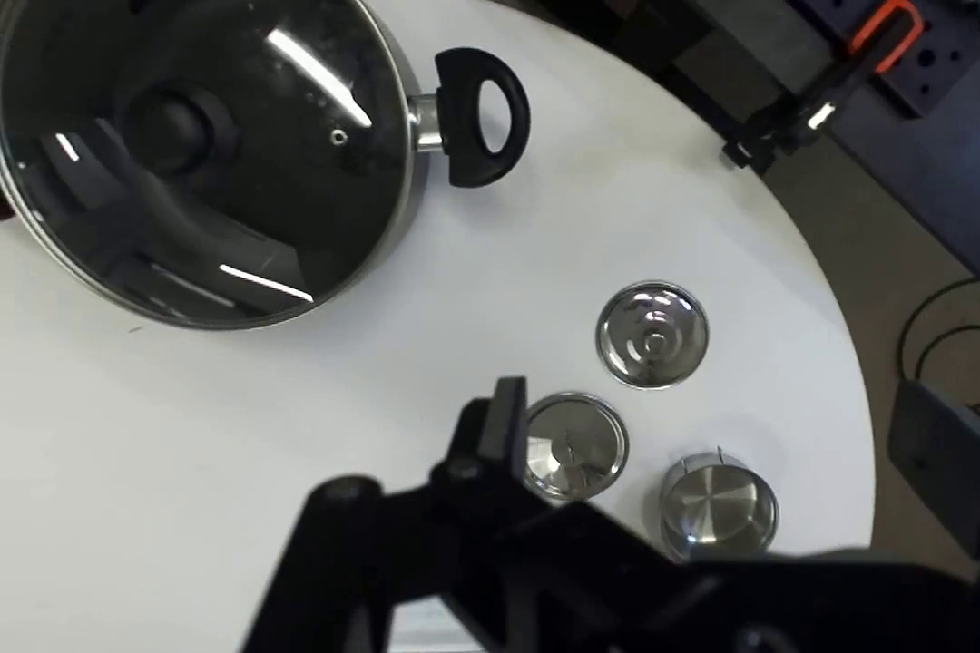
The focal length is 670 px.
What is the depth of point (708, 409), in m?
0.570
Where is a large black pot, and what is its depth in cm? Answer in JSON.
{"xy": [209, 164], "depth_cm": 39.6}
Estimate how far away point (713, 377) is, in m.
0.564
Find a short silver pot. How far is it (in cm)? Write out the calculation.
Pixel: (719, 508)
Endpoints: (659, 508), (775, 497)
Span in pixels = √((775 − 659)² + (508 − 497)²) = 117 px
Actual span ≈ 9.7 cm
Depth = focal length × actual span / span in pixels = 670 × 9.7 / 117 = 55.5 cm
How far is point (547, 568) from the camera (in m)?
0.089
